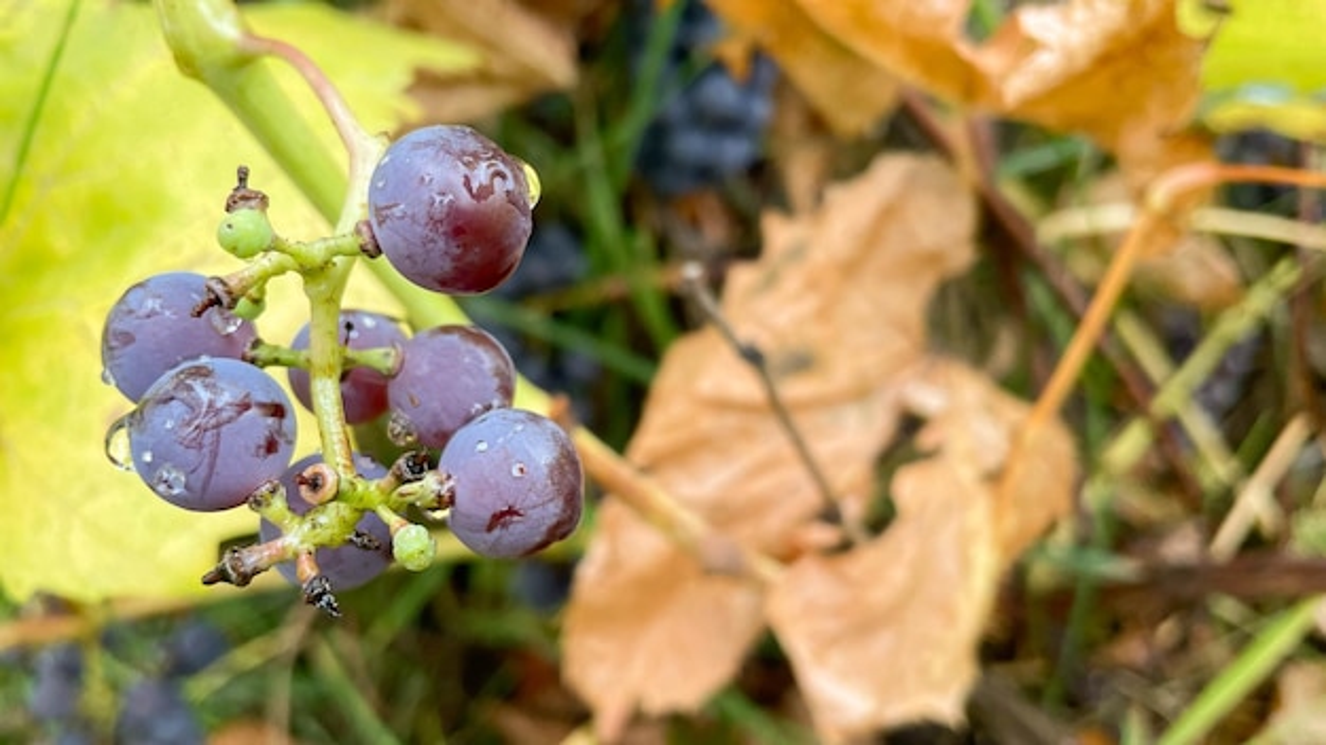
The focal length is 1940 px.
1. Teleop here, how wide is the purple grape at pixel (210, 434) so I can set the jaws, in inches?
0.6 in
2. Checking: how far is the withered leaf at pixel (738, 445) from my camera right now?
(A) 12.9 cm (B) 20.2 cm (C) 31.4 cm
C
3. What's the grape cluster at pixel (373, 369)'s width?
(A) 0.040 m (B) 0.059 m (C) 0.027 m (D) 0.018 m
A
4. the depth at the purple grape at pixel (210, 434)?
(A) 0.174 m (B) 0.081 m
A
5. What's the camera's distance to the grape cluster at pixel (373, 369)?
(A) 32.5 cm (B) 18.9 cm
B
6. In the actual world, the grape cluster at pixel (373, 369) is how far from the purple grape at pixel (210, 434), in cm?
2.1 cm
